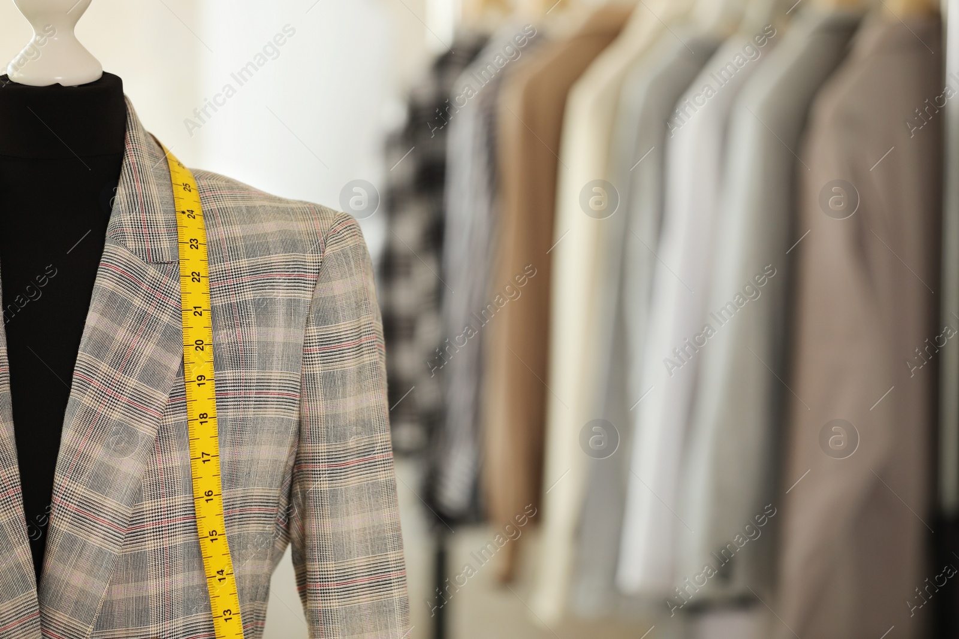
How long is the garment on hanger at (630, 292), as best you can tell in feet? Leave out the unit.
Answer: 2.4
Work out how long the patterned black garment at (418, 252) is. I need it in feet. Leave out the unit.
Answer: 2.0
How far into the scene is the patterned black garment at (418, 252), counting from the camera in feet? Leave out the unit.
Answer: 4.8
